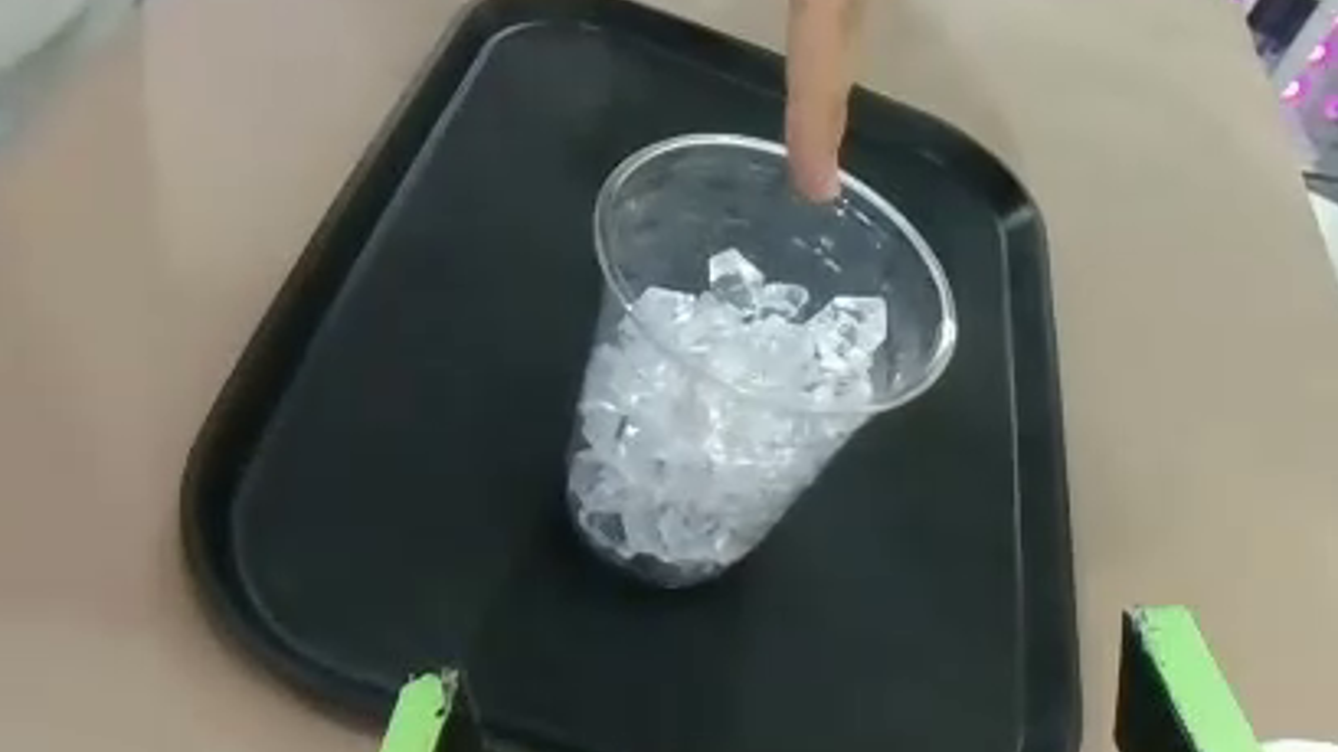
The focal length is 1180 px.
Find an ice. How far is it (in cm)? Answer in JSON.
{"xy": [721, 397], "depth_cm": 27.1}
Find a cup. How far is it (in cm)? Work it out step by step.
Position in the image: (770, 315)
Opposite edges: (571, 464), (869, 189)
Size in the image = √((869 − 571)² + (464 − 189)²) = 405 px
Physical size ≈ 11.0 cm
Depth = focal length × physical size / size in the image = 1180 × 11.0 / 405 = 32.0 cm
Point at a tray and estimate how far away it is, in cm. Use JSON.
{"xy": [865, 691], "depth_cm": 33.8}
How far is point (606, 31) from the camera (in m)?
0.496
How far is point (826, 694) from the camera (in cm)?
33.2
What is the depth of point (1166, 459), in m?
0.461
